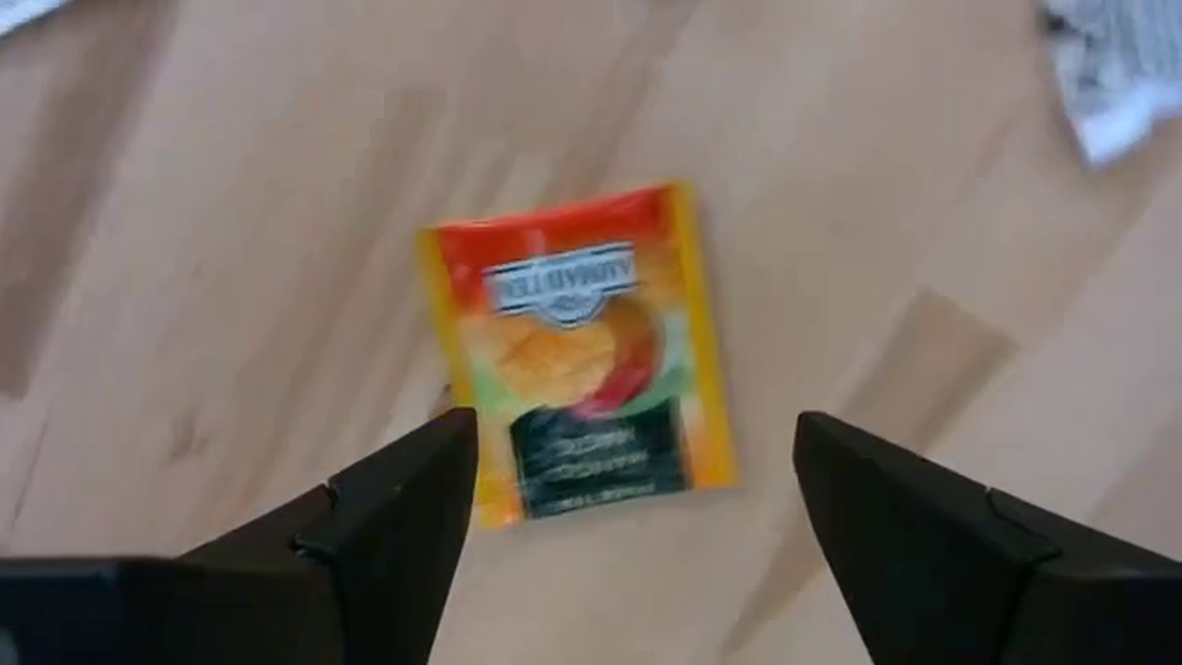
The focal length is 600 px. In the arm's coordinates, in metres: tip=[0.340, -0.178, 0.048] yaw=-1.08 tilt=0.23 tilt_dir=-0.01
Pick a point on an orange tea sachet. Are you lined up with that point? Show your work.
Orange tea sachet: at (577, 351)
Spot straight below the gripper: (621, 392)
Offset right in the image ≈ -0.011 m
Offset up in the image ≈ 0.011 m
Image right, in the arm's axes = (cos(yaw), sin(yaw)) = (cos(-1.08), sin(-1.08)) = (0.471, -0.882)
Image up, in the arm's axes = (-sin(yaw), cos(yaw)) = (0.882, 0.471)
Move = offset right × image right + offset up × image up = -0.011 × (0.471, -0.882) + 0.011 × (0.882, 0.471) = (0.005, 0.015) m
New position = tip + move = (0.340, -0.178) + (0.005, 0.015) = (0.345, -0.163) m
Length of the move = √(0.005² + 0.015²) = 0.016 m
Lined up (within 0.02 m)? 0.016 < 0.02, so yes
